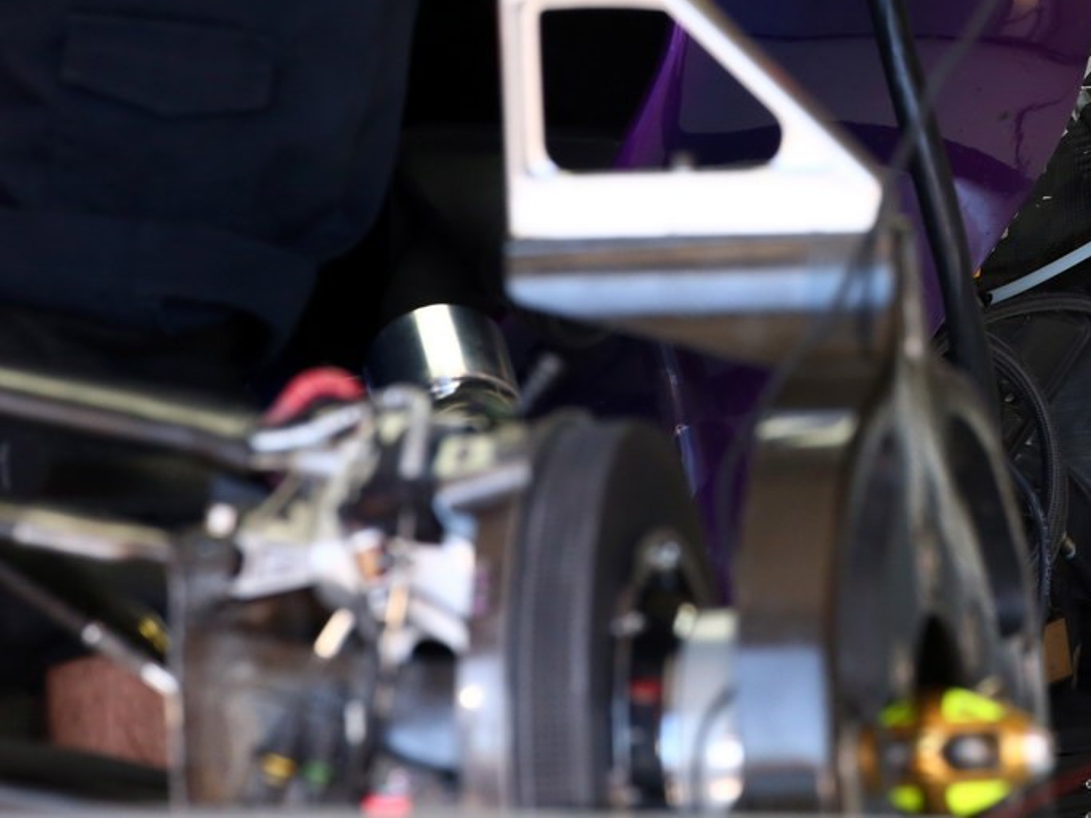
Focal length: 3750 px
1. Estimate depth: the brake disc @ (598, 614).
[A] 19.7 ft
[B] 38.6 ft
[C] 10.0 ft
[D] 5.1 ft
D
